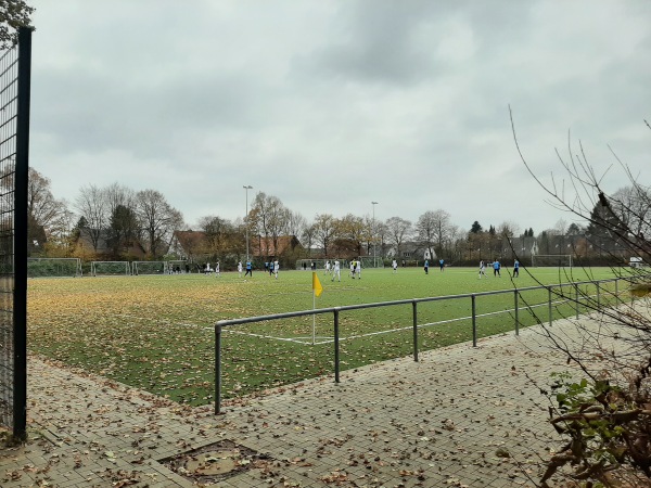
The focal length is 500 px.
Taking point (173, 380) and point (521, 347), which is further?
point (521, 347)

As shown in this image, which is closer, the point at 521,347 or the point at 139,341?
the point at 521,347

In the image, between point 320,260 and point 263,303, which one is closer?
point 263,303

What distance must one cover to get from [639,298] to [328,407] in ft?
14.0

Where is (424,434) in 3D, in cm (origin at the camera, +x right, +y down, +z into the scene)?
(98, 188, 495)

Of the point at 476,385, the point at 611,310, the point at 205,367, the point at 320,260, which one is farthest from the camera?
the point at 320,260

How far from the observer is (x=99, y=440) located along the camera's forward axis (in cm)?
495

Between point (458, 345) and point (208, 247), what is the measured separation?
6526 centimetres

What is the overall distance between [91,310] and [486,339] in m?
14.2

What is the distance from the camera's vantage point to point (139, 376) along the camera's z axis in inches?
314

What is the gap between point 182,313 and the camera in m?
17.2

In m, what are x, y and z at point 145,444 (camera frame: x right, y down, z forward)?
(-1.73, 1.92, 4.83)

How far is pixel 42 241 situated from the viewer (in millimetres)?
54969

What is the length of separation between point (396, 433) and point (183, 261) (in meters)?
65.9

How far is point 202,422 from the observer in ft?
18.0

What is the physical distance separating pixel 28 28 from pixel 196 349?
276 inches

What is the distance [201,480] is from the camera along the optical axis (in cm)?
404

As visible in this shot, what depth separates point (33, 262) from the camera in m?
47.5

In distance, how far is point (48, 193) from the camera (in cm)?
5662

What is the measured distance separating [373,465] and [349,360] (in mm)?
4877

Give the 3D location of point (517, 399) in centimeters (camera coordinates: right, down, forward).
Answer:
(234, 191, 616)

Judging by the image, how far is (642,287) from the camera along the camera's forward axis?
88.4 inches

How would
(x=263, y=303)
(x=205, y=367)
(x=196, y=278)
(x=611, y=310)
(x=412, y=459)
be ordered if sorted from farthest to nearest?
(x=196, y=278) > (x=263, y=303) > (x=205, y=367) > (x=412, y=459) > (x=611, y=310)
